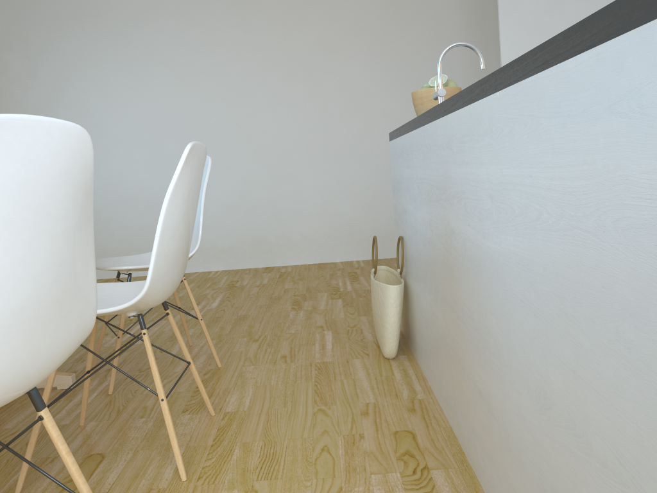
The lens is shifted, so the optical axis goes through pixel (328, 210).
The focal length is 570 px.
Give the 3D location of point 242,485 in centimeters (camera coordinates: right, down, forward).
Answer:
(-22, 71, 146)

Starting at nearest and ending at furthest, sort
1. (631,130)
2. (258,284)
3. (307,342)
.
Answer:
1. (631,130)
2. (307,342)
3. (258,284)

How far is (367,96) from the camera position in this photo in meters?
4.89

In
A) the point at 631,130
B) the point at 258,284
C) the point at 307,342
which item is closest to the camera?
the point at 631,130

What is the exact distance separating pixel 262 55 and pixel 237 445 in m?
3.77

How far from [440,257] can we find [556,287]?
2.76ft

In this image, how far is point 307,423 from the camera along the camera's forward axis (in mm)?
1796

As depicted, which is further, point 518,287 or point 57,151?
point 518,287

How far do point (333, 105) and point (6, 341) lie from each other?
13.8 feet

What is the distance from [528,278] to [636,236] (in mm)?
352

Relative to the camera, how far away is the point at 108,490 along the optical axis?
4.87 ft

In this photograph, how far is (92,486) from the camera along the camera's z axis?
1.50 metres

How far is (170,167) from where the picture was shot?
16.1 ft

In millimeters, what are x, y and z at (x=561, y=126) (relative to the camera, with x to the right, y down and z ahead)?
(321, -116, 784)

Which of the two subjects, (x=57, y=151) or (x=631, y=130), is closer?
(x=631, y=130)

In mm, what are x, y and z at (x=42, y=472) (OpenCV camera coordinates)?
(-541, 496, 1074)

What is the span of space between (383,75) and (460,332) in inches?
146

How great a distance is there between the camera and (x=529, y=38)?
139 inches

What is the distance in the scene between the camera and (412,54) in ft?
16.0

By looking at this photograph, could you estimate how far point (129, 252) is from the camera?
495 centimetres

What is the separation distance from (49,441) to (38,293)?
1.15 m

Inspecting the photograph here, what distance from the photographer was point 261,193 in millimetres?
4929

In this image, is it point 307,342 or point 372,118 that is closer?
point 307,342
